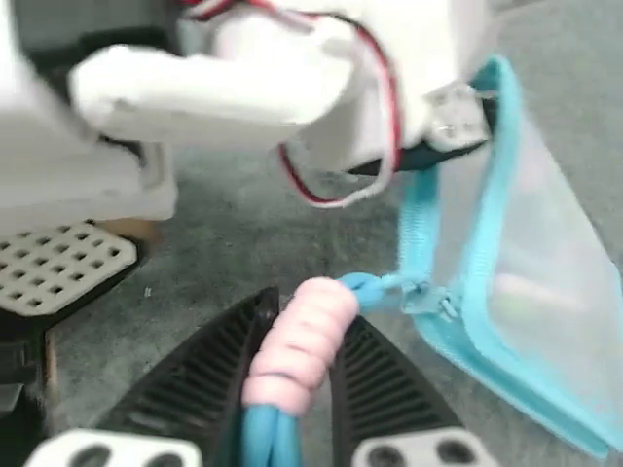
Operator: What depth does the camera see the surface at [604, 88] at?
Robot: 359 millimeters
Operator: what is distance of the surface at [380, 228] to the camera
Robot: 284 millimeters
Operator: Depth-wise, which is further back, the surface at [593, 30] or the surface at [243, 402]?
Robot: The surface at [593, 30]
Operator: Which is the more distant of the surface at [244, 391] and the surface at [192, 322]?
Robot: The surface at [192, 322]
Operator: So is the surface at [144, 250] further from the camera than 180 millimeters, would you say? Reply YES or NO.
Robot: YES
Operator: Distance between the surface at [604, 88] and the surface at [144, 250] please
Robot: 372 millimeters
